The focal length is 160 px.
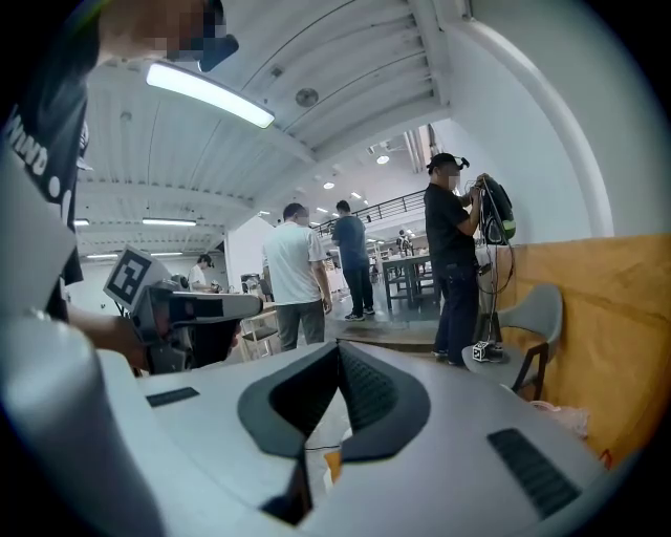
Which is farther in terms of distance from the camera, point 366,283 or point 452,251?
point 366,283

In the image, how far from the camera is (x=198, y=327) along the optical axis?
0.478ft

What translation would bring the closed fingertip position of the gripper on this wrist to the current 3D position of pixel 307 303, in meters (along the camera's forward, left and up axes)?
(1.101, 0.216, -0.264)

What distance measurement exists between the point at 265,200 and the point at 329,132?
1.795 m

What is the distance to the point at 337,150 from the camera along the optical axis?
6.363 feet

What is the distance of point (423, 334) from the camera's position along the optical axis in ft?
4.958

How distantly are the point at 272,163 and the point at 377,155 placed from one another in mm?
5116

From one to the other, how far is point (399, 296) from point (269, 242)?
6.550ft

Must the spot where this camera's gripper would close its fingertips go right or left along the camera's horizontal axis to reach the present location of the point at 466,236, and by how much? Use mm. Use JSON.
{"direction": "right", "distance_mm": 893}

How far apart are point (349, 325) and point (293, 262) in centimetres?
146.5

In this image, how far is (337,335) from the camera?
1.999m

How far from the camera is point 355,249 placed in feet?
7.049

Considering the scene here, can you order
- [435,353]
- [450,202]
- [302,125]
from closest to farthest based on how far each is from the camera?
[450,202] → [435,353] → [302,125]

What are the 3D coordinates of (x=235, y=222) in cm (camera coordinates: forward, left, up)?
(377.2, 270.9, 108.7)

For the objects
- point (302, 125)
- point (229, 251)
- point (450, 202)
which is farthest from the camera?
point (229, 251)

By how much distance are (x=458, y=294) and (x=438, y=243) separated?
0.388 meters

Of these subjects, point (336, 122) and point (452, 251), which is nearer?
point (452, 251)

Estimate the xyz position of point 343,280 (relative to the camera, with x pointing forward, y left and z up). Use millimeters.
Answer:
(3828, -175, -421)

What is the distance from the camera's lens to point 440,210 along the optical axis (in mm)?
941

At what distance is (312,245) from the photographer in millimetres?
1200

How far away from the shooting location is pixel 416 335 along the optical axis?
152.6 centimetres

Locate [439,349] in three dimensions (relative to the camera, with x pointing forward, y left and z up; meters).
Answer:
(1.165, -0.927, -0.775)

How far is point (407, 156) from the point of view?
5577 millimetres

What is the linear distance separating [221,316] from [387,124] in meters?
2.383

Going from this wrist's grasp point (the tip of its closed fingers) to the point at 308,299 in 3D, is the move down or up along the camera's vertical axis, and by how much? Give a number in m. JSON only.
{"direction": "down", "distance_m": 0.227}

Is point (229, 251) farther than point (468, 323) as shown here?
Yes

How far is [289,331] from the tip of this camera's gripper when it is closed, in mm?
1322
